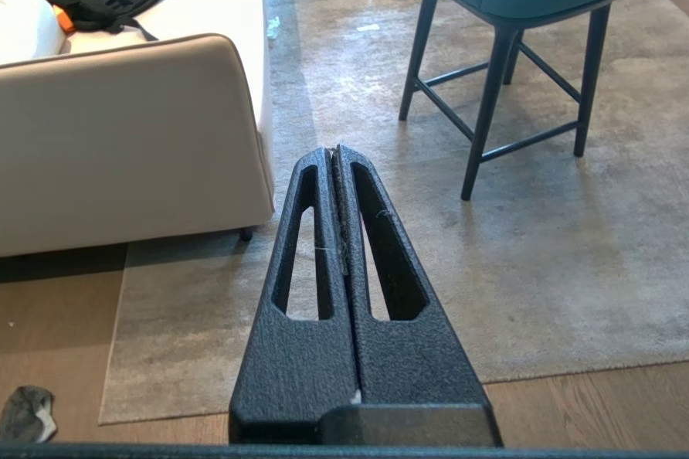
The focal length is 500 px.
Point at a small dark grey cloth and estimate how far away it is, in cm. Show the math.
Pixel: (24, 416)
Edges: (1, 414), (52, 414)
Size in the image = 52 − 1 = 51 px
Real size ≈ 11.1 cm
Distance = focal length × real size ÷ size in the image = 500 × 11.1 ÷ 51 = 108.8 cm
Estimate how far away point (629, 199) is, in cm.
133.0
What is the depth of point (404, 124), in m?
1.603
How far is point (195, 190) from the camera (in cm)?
111.9
